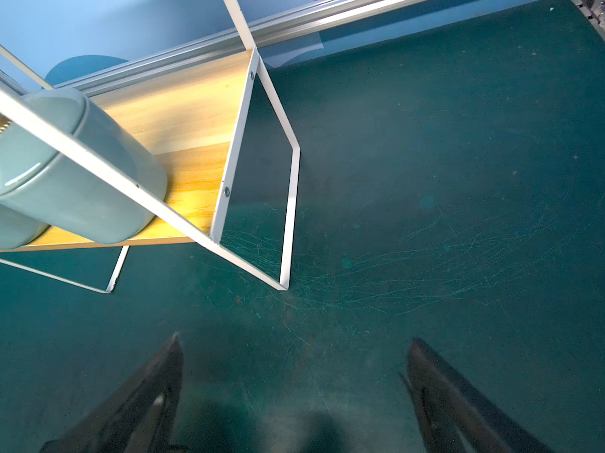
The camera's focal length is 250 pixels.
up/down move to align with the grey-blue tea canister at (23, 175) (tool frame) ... 4.4 cm up
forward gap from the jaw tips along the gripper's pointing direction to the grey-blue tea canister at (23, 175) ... 7.1 cm
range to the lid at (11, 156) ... 14.1 cm
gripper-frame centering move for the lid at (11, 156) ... 15.6 cm left and 5.3 cm up
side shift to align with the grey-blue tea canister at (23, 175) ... 14.7 cm left
